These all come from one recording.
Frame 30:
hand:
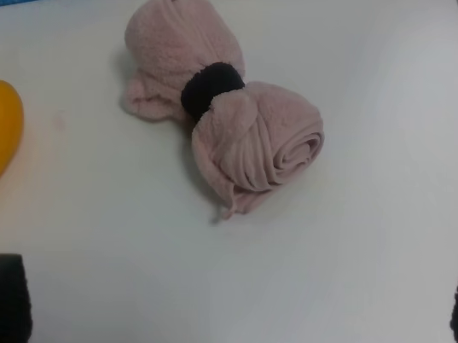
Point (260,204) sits 41.3cm from the camera.
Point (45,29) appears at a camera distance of 51.7cm.
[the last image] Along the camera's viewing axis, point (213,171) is 39.2cm out.
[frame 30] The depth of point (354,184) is 42.9cm.
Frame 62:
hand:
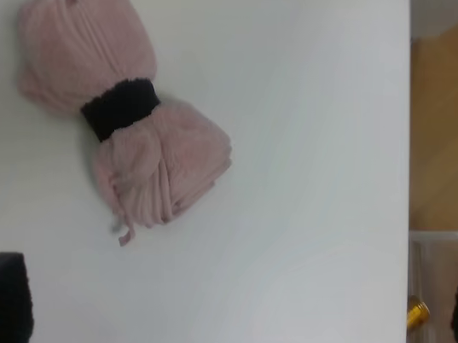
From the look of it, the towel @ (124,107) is 36.4cm from the camera.
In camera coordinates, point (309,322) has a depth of 42.9cm.
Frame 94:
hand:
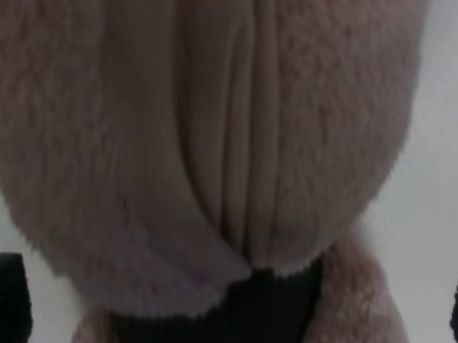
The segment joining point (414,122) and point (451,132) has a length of 1.3cm.
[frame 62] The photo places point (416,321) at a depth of 129.0cm.
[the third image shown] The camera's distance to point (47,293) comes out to 17.5cm.
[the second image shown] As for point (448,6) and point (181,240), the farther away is point (448,6).
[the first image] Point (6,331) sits 10.6cm from the camera.
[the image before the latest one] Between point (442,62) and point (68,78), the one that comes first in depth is point (68,78).
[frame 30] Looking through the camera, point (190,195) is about 41.9cm away.
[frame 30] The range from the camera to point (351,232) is 40.5cm.
